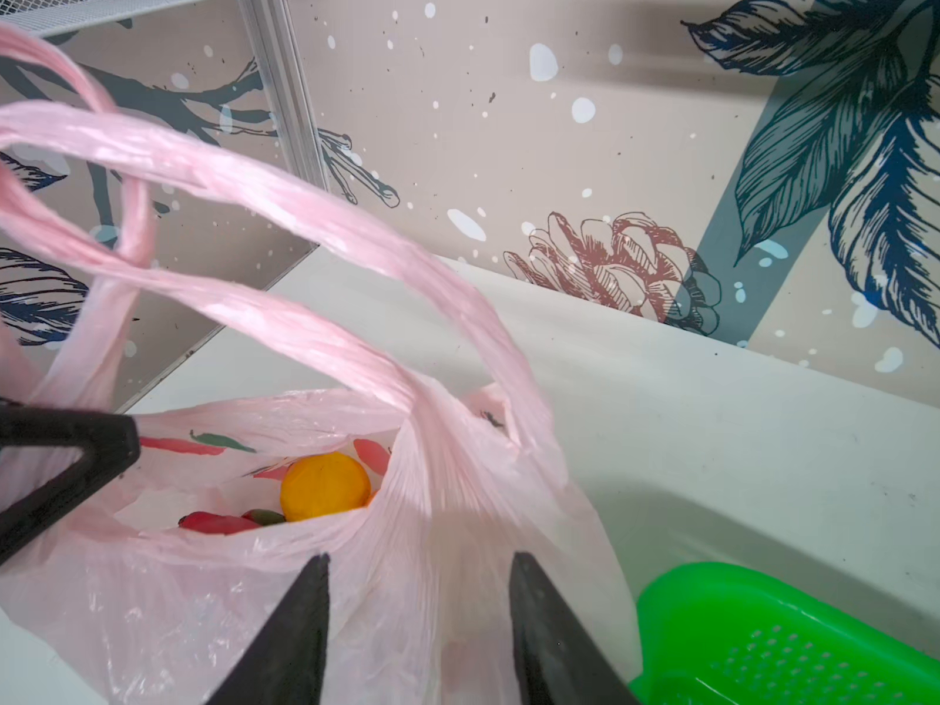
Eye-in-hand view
Question: do i go right to grab the green tray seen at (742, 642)? Yes or no?
Answer: Yes

Question: How far does the hand need to go straight ahead to be even with the green tray in cm?
Answer: 7.7

